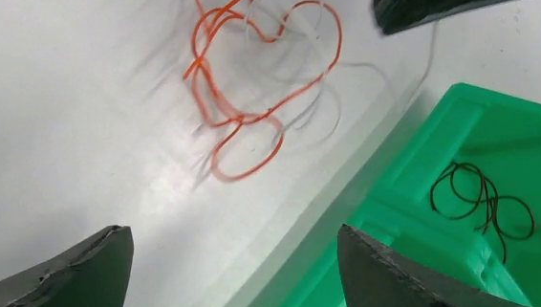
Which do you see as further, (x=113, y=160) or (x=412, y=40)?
(x=412, y=40)

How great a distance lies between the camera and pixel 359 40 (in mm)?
312

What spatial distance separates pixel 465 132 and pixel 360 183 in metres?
0.07

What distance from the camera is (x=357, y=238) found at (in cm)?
12.9

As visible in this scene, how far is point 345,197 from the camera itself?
29.2 cm

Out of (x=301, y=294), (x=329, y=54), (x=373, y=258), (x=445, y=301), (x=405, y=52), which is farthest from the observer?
(x=405, y=52)

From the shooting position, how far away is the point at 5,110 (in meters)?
0.20

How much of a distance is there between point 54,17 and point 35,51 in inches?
0.83

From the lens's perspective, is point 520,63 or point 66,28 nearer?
point 66,28

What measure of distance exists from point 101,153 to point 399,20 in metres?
0.16

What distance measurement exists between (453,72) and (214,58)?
0.21 meters

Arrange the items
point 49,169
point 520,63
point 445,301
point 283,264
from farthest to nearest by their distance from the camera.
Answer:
point 520,63 > point 283,264 > point 49,169 > point 445,301

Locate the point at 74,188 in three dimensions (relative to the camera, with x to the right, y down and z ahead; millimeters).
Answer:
(-104, 18, 210)

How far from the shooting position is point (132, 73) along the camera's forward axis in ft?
0.76

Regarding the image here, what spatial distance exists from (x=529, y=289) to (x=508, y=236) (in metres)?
0.04

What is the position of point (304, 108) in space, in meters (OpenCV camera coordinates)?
(0.022, -0.030, 0.283)

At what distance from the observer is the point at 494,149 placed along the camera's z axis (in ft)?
1.06

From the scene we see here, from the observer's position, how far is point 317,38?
0.966ft

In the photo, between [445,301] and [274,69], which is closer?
[445,301]

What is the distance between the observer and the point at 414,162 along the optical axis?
277 millimetres

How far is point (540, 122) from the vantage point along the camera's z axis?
28.5 centimetres

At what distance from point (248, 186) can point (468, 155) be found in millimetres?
192

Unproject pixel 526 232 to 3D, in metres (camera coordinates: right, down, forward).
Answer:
(0.214, 0.067, 0.359)
